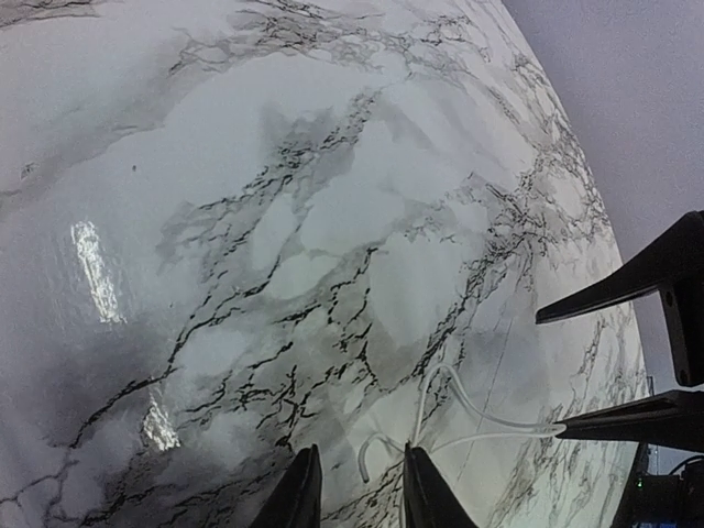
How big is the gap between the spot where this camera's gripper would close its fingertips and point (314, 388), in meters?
0.031

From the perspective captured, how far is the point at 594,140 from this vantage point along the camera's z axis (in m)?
0.407

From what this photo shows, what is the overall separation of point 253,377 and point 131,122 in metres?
0.088

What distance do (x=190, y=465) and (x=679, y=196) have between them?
55.5 centimetres

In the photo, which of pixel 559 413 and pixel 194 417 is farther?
pixel 559 413

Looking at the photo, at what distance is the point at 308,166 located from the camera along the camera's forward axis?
0.133 metres

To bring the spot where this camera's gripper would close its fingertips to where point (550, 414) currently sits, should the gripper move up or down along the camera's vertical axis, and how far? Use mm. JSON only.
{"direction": "down", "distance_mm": 38}

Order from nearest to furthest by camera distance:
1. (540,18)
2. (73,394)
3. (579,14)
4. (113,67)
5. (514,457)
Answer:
(73,394) → (113,67) → (514,457) → (579,14) → (540,18)

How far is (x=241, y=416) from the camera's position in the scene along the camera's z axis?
9.9 cm

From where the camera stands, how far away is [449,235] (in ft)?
0.572

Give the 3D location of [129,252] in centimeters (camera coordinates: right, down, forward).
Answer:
(-6.4, -0.5, 8.9)

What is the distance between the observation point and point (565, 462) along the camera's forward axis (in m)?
0.210

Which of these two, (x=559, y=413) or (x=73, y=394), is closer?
(x=73, y=394)

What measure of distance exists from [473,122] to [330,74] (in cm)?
11.1

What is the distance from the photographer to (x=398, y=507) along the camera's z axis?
12.3 cm

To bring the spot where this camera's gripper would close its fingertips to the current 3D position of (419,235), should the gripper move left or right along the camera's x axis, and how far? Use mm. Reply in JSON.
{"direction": "right", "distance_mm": 26}

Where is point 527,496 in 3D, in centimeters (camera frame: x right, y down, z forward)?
(9.9, 13.2, 17.5)

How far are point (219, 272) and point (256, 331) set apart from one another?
2.1 centimetres

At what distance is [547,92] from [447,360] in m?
0.372

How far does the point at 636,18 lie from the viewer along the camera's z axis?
310 millimetres

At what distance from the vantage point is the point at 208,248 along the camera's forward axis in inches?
4.11

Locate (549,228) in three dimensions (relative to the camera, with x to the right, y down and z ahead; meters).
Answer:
(0.145, -0.033, 0.256)

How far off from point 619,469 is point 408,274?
35.9 centimetres

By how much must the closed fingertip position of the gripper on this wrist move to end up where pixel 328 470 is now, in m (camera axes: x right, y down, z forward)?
(-0.011, 0.013, 0.018)

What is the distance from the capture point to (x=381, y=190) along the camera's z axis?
15.3cm

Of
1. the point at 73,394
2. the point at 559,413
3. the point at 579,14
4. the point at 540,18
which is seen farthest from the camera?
the point at 540,18
